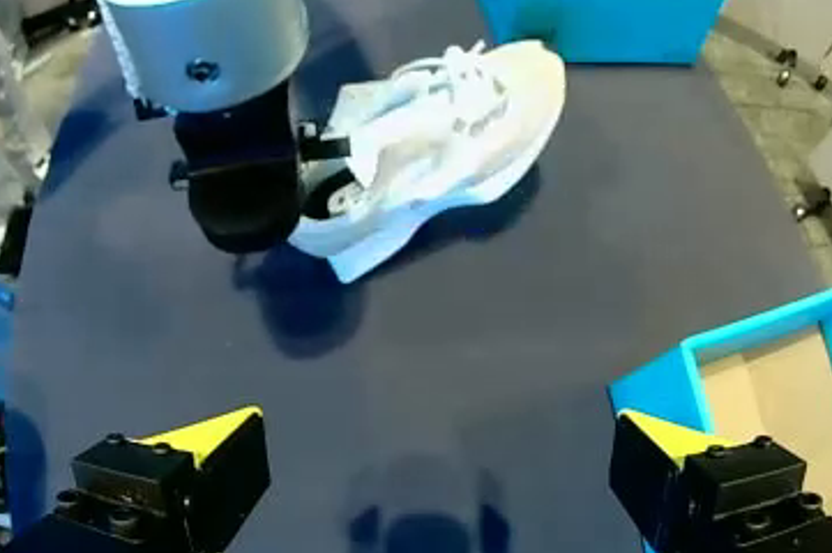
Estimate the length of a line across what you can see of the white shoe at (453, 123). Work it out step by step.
Actual size: about 23.9 cm
Edges: (328, 196), (560, 63)
Apparent size = sqrt((560 - 328)^2 + (196 - 63)^2) = 267 px
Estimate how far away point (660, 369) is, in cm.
31.9
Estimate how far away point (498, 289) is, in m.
0.457
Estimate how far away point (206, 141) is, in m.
0.251
